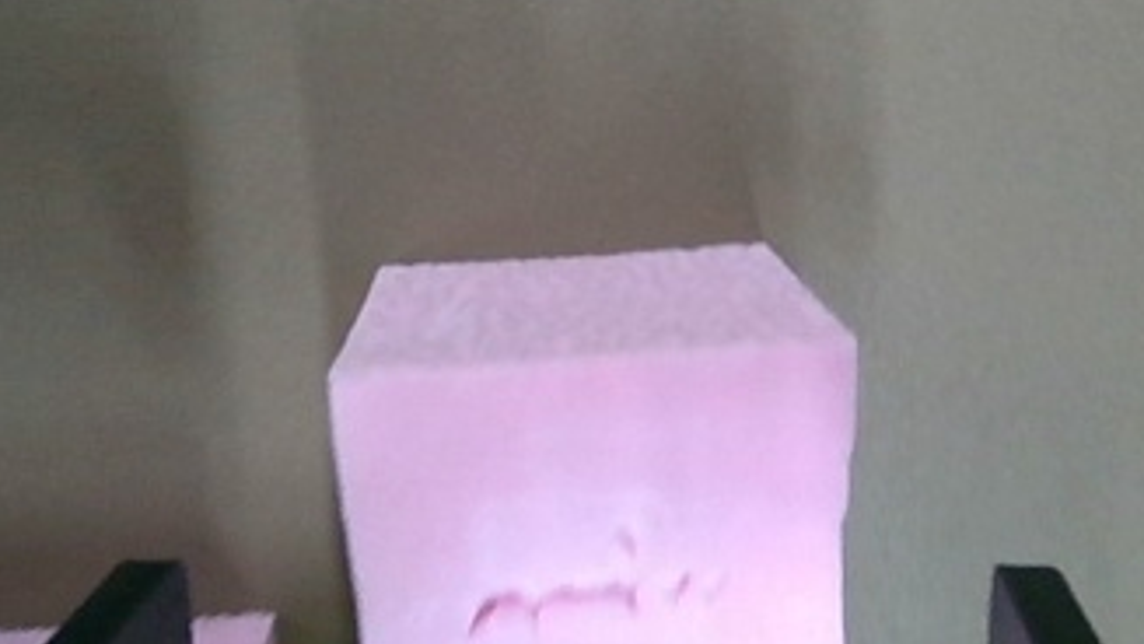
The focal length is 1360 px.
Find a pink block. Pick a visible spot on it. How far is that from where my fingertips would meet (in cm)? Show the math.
Where the fingertips would meet: pixel (590, 643), depth ≈ 16.4 cm
Pink block: pixel (589, 446), depth ≈ 14.7 cm
Ahead = object depth − fingertip depth = 14.7 − 16.4 = -1.7 cm
Right of the fingertips ≈ 0.1 cm
Down from the fingertips ≈ -2.8 cm
Straight-line distance = √(ahead² + right² + down²) = √((-1.7)² + 0.1² + (-2.8)²) = 3.3 cm
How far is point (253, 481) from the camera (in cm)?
20.8
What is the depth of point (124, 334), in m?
0.203
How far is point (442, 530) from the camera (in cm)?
14.6
